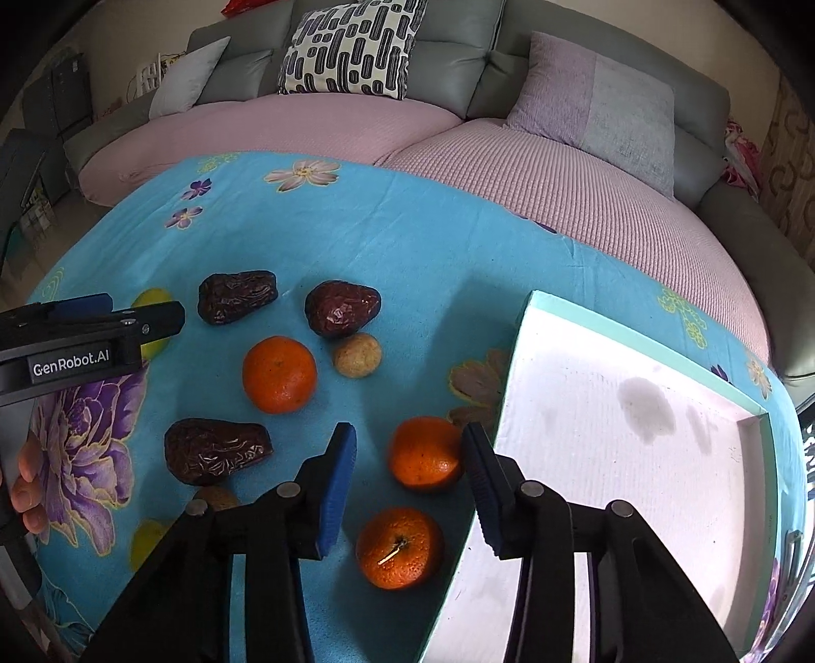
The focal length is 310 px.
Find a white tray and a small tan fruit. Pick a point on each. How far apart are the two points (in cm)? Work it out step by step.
White tray: pixel (606, 415), depth: about 15.7 cm
Small tan fruit: pixel (357, 355), depth: about 15.5 cm
Difference in the image plane: about 14.9 cm
Depth difference = 15.7 - 15.5 = 0.2 cm
Distance = sqrt(difference in the image plane^2 + depth difference^2) = sqrt(14.9^2 + 0.2^2) = 14.9 cm
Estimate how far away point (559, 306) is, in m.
0.17
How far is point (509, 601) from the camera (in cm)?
10.1
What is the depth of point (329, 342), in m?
0.17
